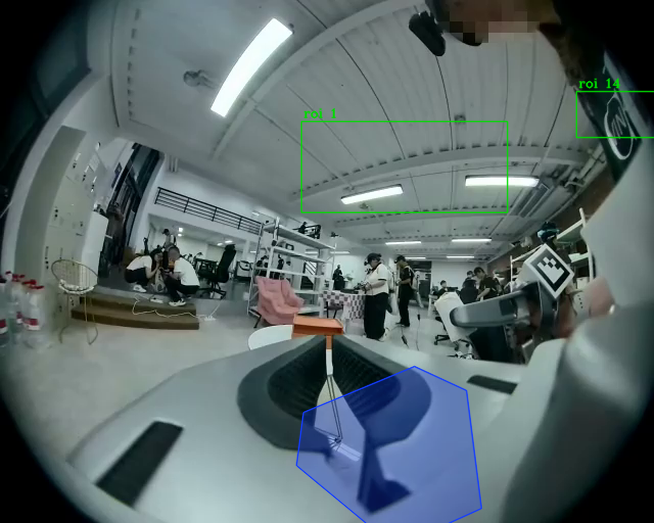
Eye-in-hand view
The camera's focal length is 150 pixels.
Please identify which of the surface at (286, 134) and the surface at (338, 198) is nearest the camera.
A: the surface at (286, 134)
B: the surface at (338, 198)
A
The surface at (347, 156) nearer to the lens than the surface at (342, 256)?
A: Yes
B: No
A
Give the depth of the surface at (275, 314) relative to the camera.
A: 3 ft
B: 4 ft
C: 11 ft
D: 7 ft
D
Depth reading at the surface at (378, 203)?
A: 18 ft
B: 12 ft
B
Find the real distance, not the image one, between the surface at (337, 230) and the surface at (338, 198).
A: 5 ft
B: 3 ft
A
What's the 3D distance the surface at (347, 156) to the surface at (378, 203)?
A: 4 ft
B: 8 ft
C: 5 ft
C
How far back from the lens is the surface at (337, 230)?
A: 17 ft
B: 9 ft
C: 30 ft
A
